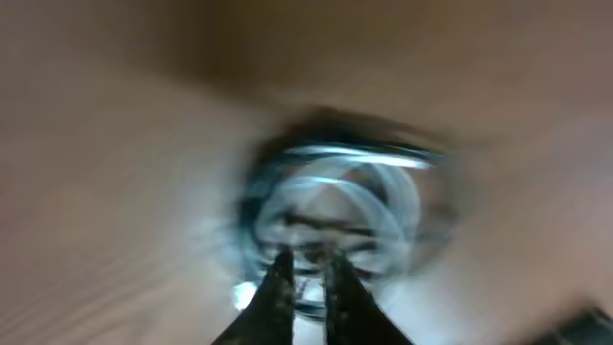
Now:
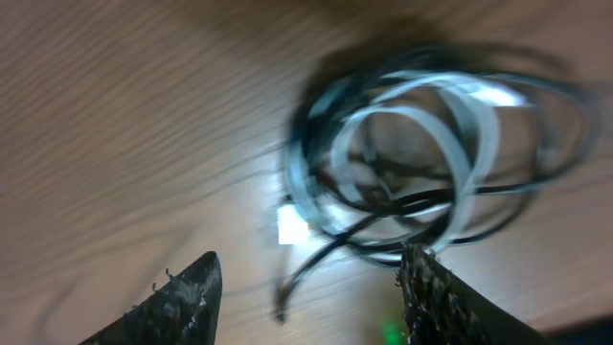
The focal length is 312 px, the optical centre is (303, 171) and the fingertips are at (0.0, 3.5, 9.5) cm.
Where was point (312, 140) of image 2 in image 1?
[258, 217]
